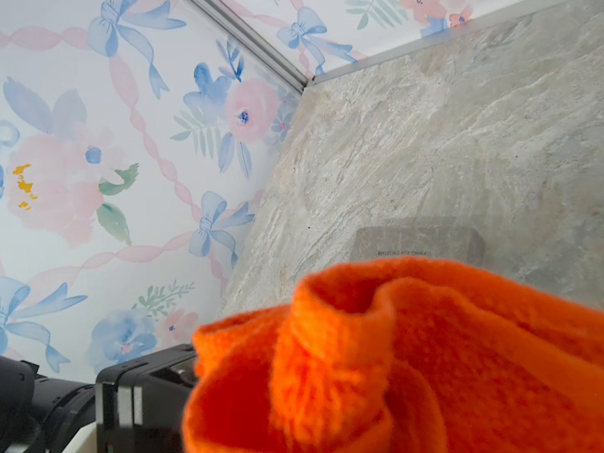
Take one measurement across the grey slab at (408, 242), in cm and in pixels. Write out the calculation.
Real size ≈ 16.3 cm
Edge pixels: (353, 240), (486, 245)
Size in the image = √((486 − 353)² + (245 − 240)²) = 133 px
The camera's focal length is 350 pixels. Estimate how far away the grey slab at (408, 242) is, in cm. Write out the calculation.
Distance = focal length × real size / size in the image = 350 × 16.3 / 133 = 42.9 cm
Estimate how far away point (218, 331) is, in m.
0.09
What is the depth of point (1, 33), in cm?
56.9
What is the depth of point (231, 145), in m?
0.82
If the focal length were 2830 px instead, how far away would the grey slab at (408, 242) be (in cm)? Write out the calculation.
Distance = focal length × real size / size in the image = 2830 × 16.3 / 133 = 346.8 cm
